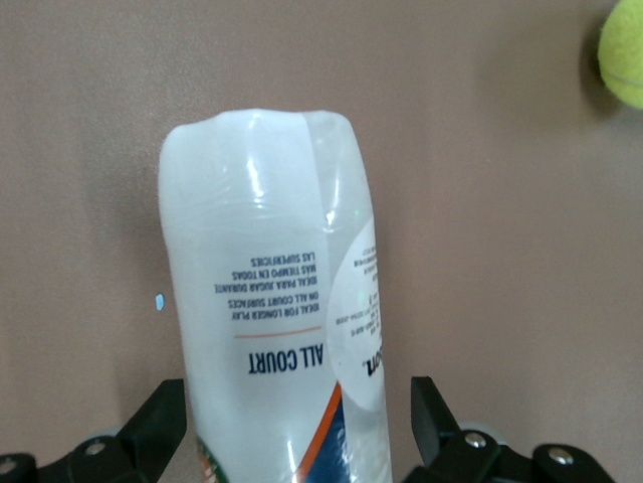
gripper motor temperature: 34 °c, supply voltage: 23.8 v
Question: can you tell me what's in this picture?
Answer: a whitish plastic-wrapped container with printed text lies upside down between two black gripper fingers on a brownish surface, with part of a yellow-green tennis ball in the top right corner.

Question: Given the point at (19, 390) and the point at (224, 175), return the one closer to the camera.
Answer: The point at (224, 175).

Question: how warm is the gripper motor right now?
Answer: the gripper motor is at 34 °c.

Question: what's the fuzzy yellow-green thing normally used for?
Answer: playing tennis

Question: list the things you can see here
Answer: a whitish container with a printed label, a tennis ball, a small light blue speck and two black gripper fingers.

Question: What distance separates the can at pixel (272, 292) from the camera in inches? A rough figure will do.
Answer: 4in.

